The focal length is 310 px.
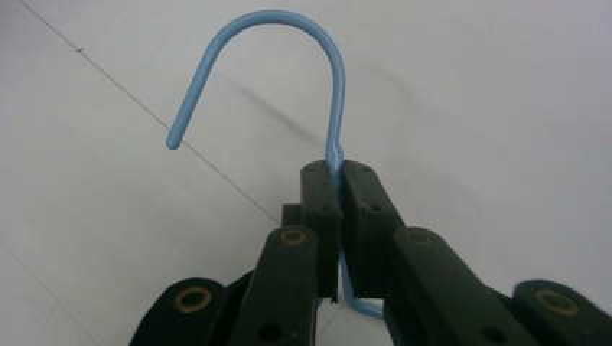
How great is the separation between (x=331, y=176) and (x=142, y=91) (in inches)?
4.93

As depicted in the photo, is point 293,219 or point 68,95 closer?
point 293,219

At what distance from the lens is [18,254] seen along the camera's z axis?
0.147 m

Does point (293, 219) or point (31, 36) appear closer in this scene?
point (293, 219)

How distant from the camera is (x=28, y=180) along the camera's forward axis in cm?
15.5

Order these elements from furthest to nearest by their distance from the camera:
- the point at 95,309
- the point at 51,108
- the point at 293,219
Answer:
the point at 51,108
the point at 95,309
the point at 293,219

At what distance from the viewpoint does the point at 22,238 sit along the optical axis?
0.488 feet

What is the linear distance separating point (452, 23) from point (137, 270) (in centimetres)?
20.2

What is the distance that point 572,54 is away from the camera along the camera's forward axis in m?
0.162

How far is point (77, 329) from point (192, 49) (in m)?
0.146

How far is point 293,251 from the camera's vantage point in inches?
2.55

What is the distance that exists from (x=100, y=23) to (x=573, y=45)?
10.04 inches

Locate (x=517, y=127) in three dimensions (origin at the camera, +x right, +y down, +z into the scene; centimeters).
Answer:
(10.5, -2.2, 15.5)

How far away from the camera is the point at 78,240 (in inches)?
5.83

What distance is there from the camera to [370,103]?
0.159 meters

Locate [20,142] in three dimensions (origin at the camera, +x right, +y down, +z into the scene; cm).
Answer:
(-14.5, -1.6, 15.9)

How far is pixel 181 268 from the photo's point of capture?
0.472ft

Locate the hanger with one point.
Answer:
(338, 72)
